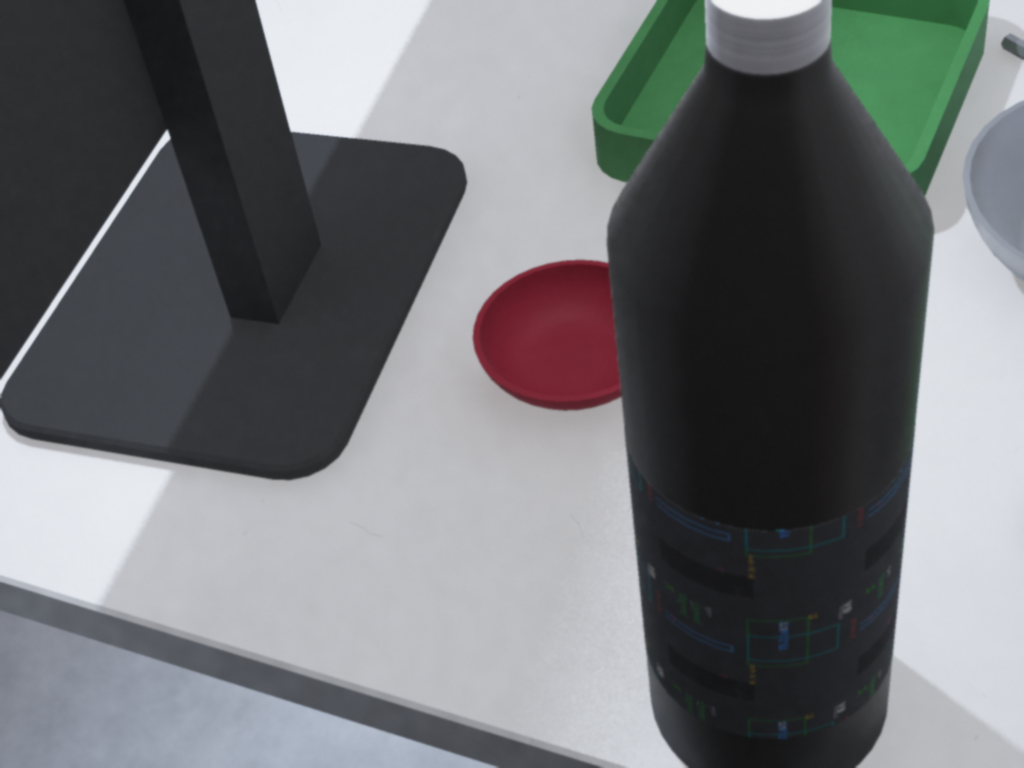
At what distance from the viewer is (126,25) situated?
25.77 inches

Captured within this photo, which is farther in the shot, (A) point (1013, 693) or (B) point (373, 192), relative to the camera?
(B) point (373, 192)

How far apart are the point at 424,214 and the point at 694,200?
0.405 m

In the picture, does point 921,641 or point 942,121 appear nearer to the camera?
point 921,641

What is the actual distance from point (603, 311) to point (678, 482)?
284 millimetres

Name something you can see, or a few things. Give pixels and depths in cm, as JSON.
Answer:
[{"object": "bottle", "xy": [770, 396], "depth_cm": 43.4}]

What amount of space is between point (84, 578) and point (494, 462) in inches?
7.04

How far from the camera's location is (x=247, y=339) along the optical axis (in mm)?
764

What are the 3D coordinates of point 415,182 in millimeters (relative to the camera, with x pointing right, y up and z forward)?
(-48, 101, 827)

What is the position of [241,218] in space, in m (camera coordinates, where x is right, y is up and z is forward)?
(-0.118, 0.072, 0.722)

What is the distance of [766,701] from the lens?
1.781ft

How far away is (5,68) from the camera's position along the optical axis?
582mm

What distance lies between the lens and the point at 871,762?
1.948 feet

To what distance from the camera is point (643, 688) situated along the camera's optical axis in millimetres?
625

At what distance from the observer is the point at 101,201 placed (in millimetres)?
655

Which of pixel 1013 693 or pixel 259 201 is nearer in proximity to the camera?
pixel 1013 693

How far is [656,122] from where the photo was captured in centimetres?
84.9

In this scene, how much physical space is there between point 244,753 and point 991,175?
0.996 metres
